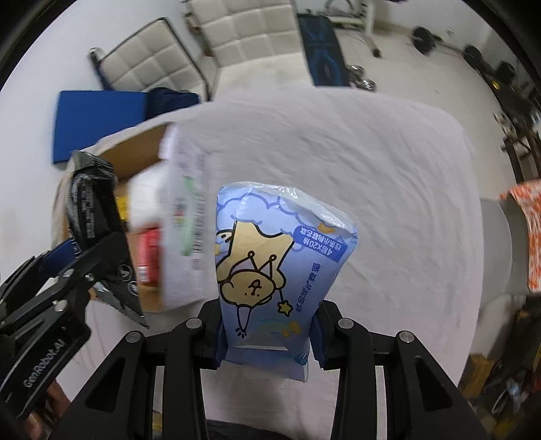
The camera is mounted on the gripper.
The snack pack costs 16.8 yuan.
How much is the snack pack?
16.8 yuan
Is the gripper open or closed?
The gripper is partly open, with its fingers around a packet.
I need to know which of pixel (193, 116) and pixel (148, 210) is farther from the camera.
Pixel (193, 116).
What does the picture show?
A black gripper is over a table with a pale cover, with a blue cartoon-print packet between its fingers, a cardboard box and a crumpled black bag to the left, and chairs behind.
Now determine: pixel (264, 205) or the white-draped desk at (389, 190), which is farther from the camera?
The white-draped desk at (389, 190).
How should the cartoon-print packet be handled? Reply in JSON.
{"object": "cartoon-print packet", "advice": "Grip it gently by the sides and avoid squeezing hard, as the packaging looks soft."}
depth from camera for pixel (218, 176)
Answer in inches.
13.5 inches.
